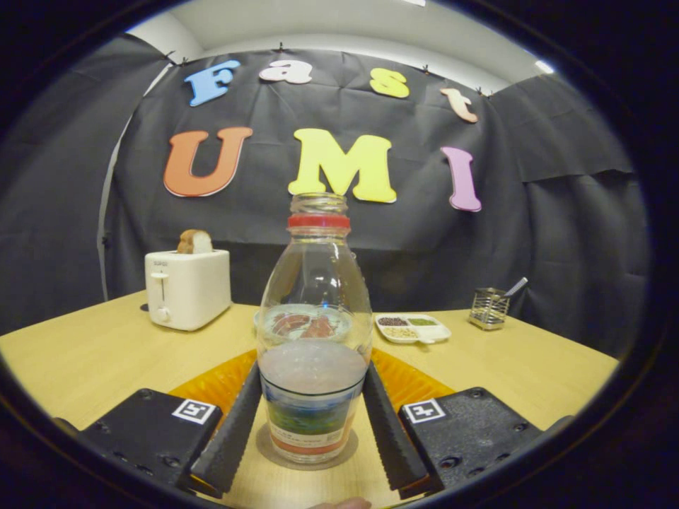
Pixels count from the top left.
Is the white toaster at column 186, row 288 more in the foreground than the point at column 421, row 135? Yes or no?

Yes

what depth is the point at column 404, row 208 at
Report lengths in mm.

724 millimeters

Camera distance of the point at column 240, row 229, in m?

0.622 meters

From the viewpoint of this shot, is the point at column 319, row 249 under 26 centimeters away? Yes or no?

Yes

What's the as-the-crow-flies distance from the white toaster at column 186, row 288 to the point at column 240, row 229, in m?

0.325 meters

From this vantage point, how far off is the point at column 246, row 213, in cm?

63.1 centimeters

